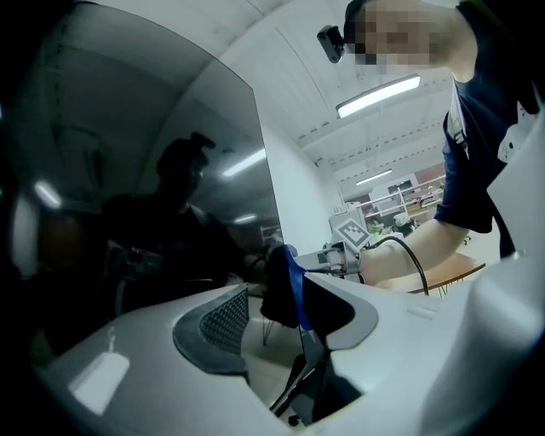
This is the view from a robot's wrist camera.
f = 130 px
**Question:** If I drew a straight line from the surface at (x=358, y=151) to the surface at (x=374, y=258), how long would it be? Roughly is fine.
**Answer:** 11 ft.

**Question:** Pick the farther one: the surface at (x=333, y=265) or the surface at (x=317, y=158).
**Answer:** The surface at (x=317, y=158).

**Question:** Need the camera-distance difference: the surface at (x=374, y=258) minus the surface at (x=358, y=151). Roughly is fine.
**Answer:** -8 ft.

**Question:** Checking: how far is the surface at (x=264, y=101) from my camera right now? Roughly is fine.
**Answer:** 4 ft.

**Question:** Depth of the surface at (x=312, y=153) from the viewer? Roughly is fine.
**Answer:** 8 ft.

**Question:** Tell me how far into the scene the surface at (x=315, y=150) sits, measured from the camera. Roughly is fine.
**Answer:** 8 ft.

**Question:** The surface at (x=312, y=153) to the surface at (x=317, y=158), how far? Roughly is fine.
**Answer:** 1 ft.

